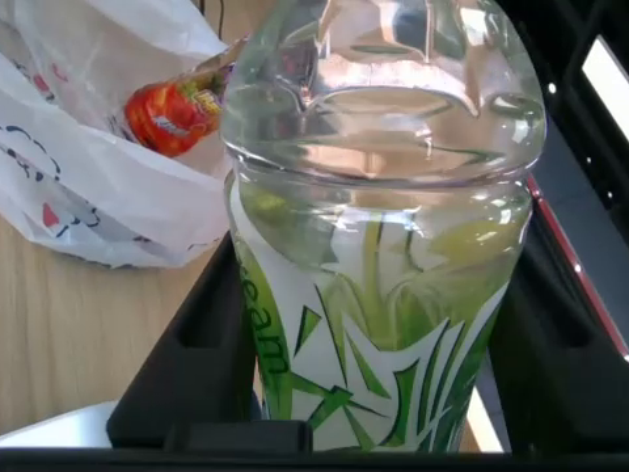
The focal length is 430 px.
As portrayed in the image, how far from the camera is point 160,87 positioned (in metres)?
0.363

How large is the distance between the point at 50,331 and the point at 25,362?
0.070 ft

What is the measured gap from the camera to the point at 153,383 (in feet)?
0.244

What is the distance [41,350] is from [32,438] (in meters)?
0.069

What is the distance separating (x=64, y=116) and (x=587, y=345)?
0.223m

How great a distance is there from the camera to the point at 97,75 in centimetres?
34.9

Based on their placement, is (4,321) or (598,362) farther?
(4,321)

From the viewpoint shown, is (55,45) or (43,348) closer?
(43,348)

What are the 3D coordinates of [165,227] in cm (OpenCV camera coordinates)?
(-9.4, -0.5, 28.0)

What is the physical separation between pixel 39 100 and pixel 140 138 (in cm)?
17.2

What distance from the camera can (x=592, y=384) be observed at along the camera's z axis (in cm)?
6.9

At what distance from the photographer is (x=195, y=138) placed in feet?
1.246

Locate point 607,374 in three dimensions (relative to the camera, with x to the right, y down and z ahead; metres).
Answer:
(0.049, 0.023, 0.070)

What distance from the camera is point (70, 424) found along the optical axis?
14.9 cm

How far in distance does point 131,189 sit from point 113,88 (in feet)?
0.544

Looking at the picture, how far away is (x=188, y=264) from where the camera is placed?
36.0 cm

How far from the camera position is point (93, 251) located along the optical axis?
24.2 cm

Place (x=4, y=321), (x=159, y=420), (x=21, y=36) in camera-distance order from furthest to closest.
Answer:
(x=21, y=36) → (x=4, y=321) → (x=159, y=420)

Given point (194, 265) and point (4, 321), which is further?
point (194, 265)

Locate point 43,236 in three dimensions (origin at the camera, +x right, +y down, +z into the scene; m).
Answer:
(-0.134, 0.000, 0.222)

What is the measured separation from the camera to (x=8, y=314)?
20.1 cm

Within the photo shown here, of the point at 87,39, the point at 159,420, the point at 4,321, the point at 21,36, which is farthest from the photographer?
the point at 87,39

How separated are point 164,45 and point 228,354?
37.9cm
